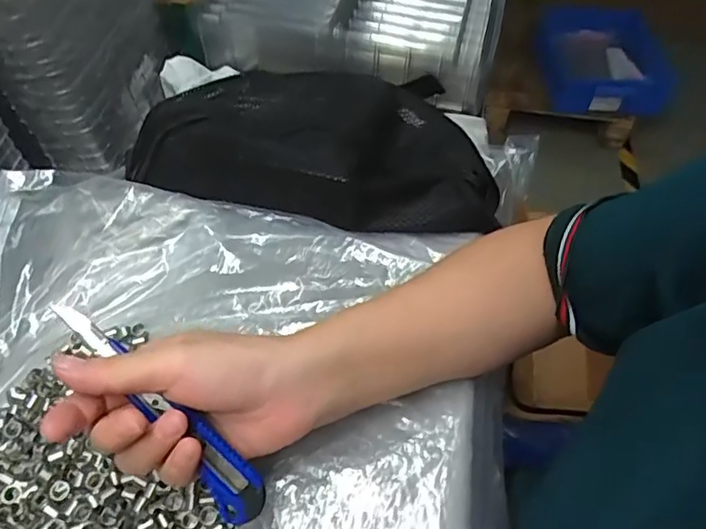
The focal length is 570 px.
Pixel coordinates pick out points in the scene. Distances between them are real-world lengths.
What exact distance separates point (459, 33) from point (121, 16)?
0.955 feet

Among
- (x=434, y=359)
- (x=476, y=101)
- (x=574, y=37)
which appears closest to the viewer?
(x=434, y=359)

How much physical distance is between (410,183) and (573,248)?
0.449ft

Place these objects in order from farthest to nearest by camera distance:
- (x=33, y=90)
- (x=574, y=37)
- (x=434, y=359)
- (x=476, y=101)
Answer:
(x=574, y=37), (x=476, y=101), (x=33, y=90), (x=434, y=359)

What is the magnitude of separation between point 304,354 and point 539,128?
1442mm

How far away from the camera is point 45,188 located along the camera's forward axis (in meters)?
0.38

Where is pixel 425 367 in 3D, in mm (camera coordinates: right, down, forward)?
(42, 60, 330)

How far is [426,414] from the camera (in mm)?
355

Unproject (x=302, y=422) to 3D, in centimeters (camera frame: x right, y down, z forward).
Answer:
(-2.6, 8.2, 29.5)

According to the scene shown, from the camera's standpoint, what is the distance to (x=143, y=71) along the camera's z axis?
494 millimetres

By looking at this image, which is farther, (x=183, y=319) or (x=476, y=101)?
(x=476, y=101)

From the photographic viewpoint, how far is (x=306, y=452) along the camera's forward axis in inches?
13.48

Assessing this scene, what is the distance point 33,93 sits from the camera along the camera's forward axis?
404 millimetres

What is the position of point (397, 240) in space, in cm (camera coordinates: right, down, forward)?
(3.5, -1.9, 44.1)

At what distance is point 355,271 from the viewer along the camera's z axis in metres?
0.41

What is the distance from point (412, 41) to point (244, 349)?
0.35 metres

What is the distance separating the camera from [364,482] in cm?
33.3

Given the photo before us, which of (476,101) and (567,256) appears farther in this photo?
(476,101)

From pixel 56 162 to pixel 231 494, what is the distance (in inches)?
12.01

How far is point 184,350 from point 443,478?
167 millimetres

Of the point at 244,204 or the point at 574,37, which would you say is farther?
the point at 574,37

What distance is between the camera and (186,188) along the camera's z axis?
446mm

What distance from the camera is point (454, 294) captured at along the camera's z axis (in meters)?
0.34
